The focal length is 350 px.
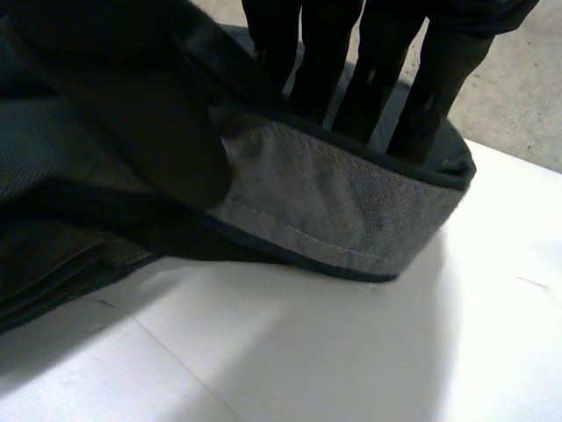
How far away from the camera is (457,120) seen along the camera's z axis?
19.59 inches

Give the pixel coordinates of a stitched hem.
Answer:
(338,247)
